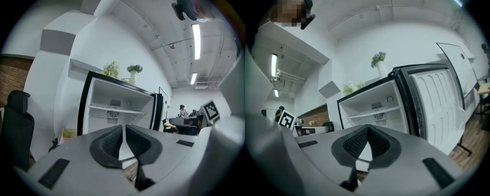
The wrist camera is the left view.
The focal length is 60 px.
Input: Is the spot at [165, 76] more than 100 cm from where the picture was taken? Answer yes or no.
Output: yes
Input: Determine the distance from the spot at [148, 68] to the spot at [85, 88]. In cm, please.
Output: approximately 152.7 cm
Input: How much larger is the depth of the spot at [173, 113] than that of the spot at [73, 101]? In cm, please.
Output: approximately 280.8 cm
Input: Which of the two, the spot at [85, 88] or the spot at [115, 100], is further from the camera?
Output: the spot at [115, 100]
Input: What is the Euclidean distance between the spot at [173, 113] and the spot at [73, 101]? In cm, please.
Output: approximately 522.0 cm
Input: Which one is more distant from the lens: the spot at [148, 68] or the spot at [93, 68]?
Output: the spot at [148, 68]
